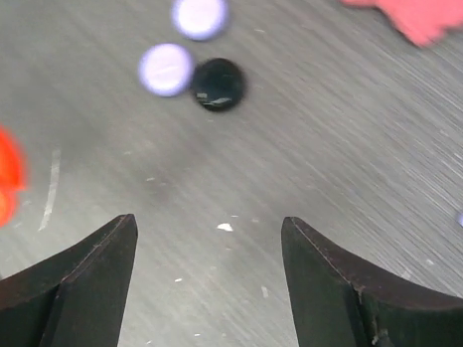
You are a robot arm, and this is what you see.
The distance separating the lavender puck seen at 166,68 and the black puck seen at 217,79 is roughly 0.05 m.
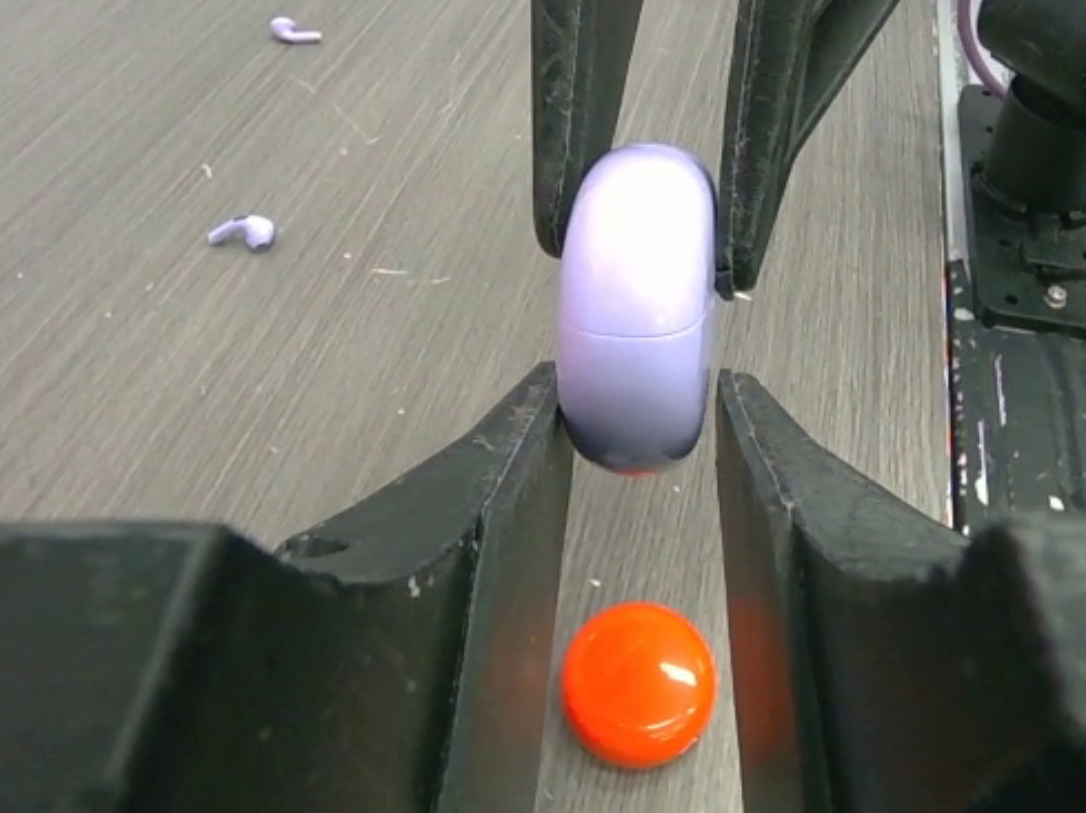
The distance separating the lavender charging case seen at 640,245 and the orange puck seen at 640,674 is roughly 0.20 m.
